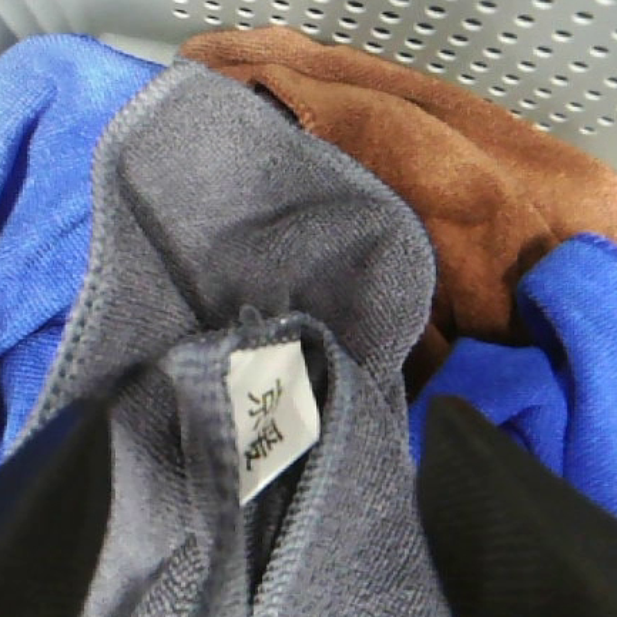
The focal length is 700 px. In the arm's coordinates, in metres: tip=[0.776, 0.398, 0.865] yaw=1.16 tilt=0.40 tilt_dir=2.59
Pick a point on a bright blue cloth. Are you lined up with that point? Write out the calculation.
Bright blue cloth: at (610, 401)
Going straight down, the gripper lands at: (256, 430)
Gap right in the image ≈ 0.086 m
Gap up in the image ≈ 0.003 m
Image right, in the arm's axes = (cos(yaw), sin(yaw)) = (cos(1.16), sin(1.16)) = (0.399, 0.917)
Image up, in the arm's axes = (-sin(yaw), cos(yaw)) = (-0.917, 0.399)
Move = gap right * image right + gap up * image up = 0.086 * (0.399, 0.917) + 0.003 * (-0.917, 0.399) = (0.032, 0.080) m
Target = tip + move = (0.776, 0.398) + (0.032, 0.080) = (0.808, 0.478) m
Distance to move = sqrt(0.032^2 + 0.080^2) = 0.086 m
Lined up (within 0.02 m)? 0.086 >= 0.02, so no
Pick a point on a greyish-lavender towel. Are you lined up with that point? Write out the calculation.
Greyish-lavender towel: at (242, 234)
Going straight down, the gripper lands at: (256, 430)
Gap right in the image ≈ -0.001 m
Gap up in the image ≈ 0.041 m
Image right, in the arm's axes = (cos(yaw), sin(yaw)) = (cos(1.16), sin(1.16)) = (0.399, 0.917)
Image up, in the arm's axes = (-sin(yaw), cos(yaw)) = (-0.917, 0.399)
Move = gap right * image right + gap up * image up = -0.001 * (0.399, 0.917) + 0.041 * (-0.917, 0.399) = (-0.038, 0.015) m
Target = tip + move = (0.776, 0.398) + (-0.038, 0.015) = (0.738, 0.413) m
Distance to move = sqrt((-0.038)^2 + 0.015^2) = 0.041 m
Lined up (within 0.02 m)? 0.041 >= 0.02, so no
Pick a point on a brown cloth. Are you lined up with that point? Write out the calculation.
Brown cloth: at (499, 191)
Going straight down, the gripper lands at: (256, 430)
Gap right in the image ≈ 0.079 m
Gap up in the image ≈ 0.059 m
Image right, in the arm's axes = (cos(yaw), sin(yaw)) = (cos(1.16), sin(1.16)) = (0.399, 0.917)
Image up, in the arm's axes = (-sin(yaw), cos(yaw)) = (-0.917, 0.399)
Move = gap right * image right + gap up * image up = 0.079 * (0.399, 0.917) + 0.059 * (-0.917, 0.399) = (-0.023, 0.096) m
Target = tip + move = (0.776, 0.398) + (-0.023, 0.096) = (0.753, 0.494) m
Distance to move = sqrt((-0.023)^2 + 0.096^2) = 0.099 m
Lined up (within 0.02 m)? 0.099 >= 0.02, so no
